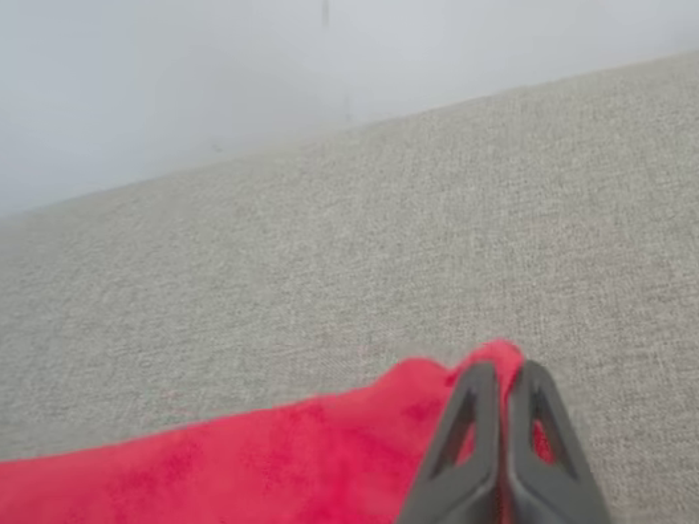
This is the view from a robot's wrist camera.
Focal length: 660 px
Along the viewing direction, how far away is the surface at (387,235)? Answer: 0.199 m
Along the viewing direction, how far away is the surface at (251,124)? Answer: 0.458 m
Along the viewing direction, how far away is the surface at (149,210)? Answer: 0.258 m
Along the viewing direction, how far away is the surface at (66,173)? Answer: 0.503 m
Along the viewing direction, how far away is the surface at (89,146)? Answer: 0.487 m
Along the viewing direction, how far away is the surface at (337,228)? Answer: 0.210 m
